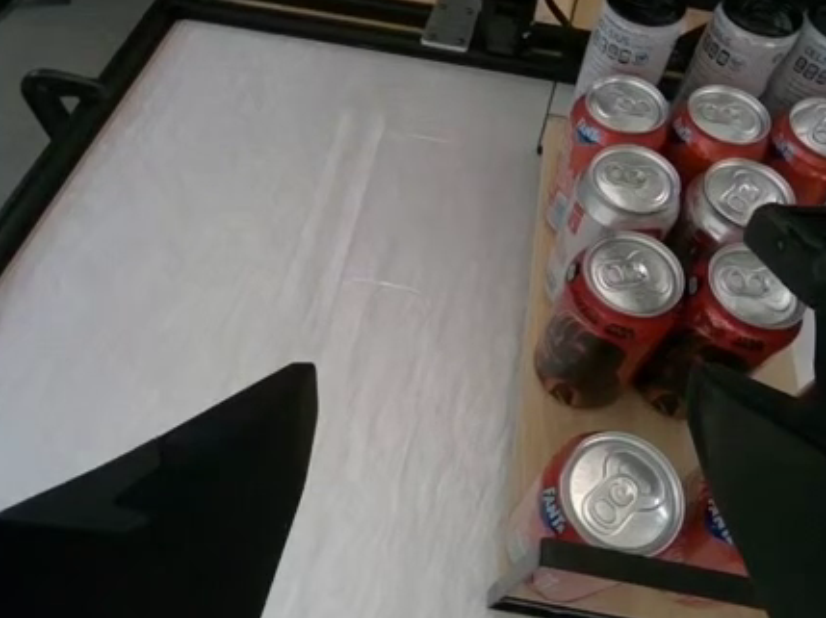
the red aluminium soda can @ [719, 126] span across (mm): 67
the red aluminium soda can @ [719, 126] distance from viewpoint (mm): 403
